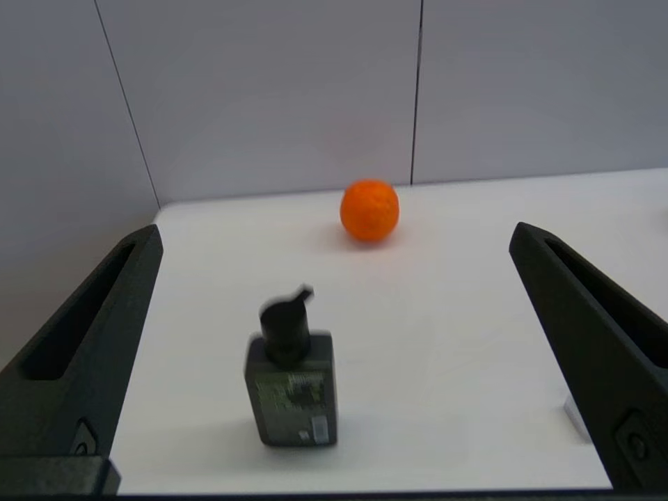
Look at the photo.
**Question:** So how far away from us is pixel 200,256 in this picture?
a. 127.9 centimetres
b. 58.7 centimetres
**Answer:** b.

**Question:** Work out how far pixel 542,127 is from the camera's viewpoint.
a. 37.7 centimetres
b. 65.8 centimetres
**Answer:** b.

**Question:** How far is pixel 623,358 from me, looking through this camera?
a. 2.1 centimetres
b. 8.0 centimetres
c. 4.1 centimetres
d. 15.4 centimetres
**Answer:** b.

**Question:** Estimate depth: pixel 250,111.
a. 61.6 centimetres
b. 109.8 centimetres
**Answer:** a.

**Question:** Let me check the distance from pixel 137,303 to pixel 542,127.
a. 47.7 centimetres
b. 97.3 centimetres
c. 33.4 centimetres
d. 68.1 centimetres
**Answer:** d.

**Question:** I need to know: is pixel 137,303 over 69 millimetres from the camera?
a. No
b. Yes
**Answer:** b.

